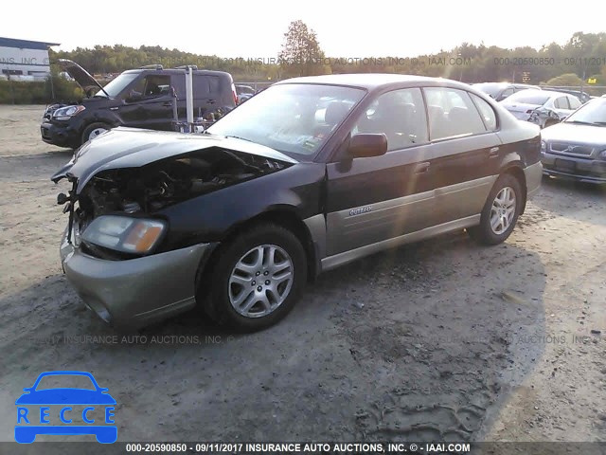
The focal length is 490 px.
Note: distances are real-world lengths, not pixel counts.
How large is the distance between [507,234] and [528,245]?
0.84ft

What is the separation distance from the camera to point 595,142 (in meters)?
7.67

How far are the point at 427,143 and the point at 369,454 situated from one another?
275 cm

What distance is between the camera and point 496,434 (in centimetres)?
248

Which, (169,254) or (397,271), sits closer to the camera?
(169,254)

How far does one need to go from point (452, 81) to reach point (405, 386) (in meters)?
3.25

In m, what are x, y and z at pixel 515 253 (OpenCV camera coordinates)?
(2.18, 0.27, 5.00)

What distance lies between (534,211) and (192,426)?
5.66m

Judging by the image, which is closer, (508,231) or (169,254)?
(169,254)

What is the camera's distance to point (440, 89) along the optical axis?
4.54 m

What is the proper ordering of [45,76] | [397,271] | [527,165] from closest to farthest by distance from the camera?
[397,271] < [527,165] < [45,76]

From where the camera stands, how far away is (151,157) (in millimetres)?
2986

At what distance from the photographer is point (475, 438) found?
2.45 meters

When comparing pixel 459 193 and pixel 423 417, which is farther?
pixel 459 193

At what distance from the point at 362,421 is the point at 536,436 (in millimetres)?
885

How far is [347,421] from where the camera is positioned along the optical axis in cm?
253

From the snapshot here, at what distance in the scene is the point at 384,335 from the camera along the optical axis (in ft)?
11.0

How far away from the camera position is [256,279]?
129 inches

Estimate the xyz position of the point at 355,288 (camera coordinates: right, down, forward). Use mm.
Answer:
(438, 510, 4059)

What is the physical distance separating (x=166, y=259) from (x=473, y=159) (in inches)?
122

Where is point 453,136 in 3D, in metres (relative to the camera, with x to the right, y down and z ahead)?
(1.39, -0.85, 4.50)

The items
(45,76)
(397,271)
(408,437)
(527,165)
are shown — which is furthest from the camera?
(45,76)

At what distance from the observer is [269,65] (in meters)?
39.3
